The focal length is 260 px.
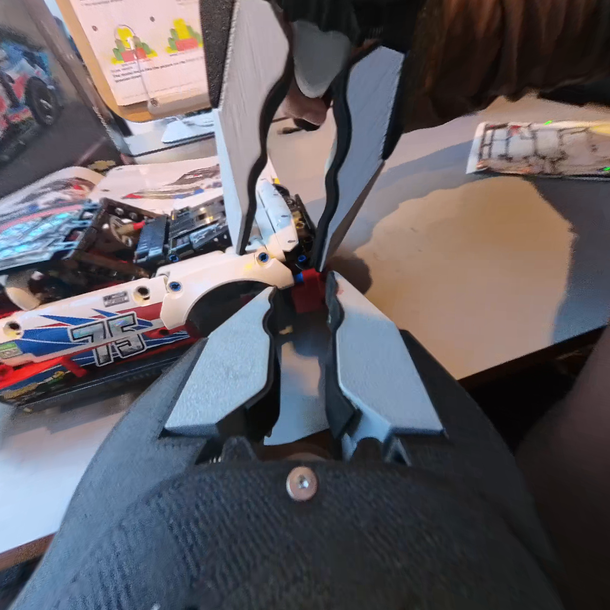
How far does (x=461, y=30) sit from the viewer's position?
16.6 cm

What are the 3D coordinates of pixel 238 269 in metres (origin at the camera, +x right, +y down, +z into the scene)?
(-0.035, -0.018, 0.132)

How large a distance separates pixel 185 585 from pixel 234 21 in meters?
0.166

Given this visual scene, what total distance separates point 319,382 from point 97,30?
62.4cm

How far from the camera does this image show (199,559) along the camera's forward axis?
0.041 m

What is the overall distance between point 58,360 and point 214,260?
0.318 feet

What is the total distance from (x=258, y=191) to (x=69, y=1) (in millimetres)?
524

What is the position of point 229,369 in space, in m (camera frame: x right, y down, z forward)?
(-0.023, 0.020, 0.079)

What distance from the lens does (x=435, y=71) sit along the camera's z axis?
7.00 inches

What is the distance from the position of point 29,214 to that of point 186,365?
0.394 m

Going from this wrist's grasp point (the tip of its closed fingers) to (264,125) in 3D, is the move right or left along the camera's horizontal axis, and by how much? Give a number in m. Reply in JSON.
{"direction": "left", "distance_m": 0.018}

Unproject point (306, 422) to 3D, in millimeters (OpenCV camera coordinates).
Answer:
(1, 67, 145)

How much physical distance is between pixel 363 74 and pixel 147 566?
0.540ft

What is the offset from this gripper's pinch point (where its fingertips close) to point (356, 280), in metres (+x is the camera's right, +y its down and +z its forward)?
(0.043, -0.005, 0.058)

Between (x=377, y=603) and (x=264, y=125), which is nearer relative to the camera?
(x=377, y=603)

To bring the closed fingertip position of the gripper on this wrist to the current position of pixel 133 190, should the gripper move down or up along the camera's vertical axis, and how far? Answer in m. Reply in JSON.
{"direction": "up", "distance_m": 0.147}

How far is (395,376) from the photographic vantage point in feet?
0.253

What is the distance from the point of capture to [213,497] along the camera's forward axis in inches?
1.89

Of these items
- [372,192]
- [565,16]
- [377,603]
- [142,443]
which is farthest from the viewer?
[372,192]

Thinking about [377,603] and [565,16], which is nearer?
[377,603]

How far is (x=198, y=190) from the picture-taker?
35.0 centimetres

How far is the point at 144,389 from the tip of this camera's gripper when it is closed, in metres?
0.131

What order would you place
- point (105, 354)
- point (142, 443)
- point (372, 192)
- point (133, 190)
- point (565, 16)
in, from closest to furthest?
1. point (142, 443)
2. point (105, 354)
3. point (565, 16)
4. point (372, 192)
5. point (133, 190)

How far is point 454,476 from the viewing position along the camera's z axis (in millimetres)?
54

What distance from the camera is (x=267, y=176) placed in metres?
0.359

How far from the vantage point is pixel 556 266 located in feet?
0.627

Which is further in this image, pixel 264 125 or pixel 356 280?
pixel 356 280
